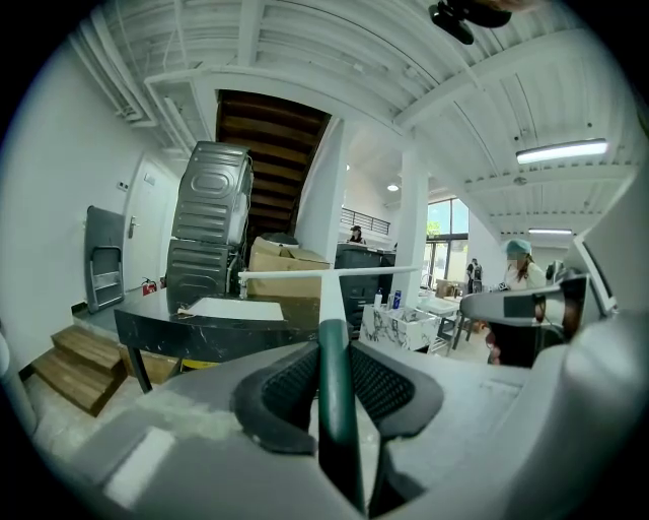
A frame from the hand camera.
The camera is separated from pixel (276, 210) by 8ft.
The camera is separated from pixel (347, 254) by 5ft.
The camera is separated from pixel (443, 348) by 5ft.
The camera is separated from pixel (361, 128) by 4ft.
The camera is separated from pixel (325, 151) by 6ft.
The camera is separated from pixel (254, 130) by 4ft.
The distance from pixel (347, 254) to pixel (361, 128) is 5ft.
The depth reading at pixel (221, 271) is 3ft.
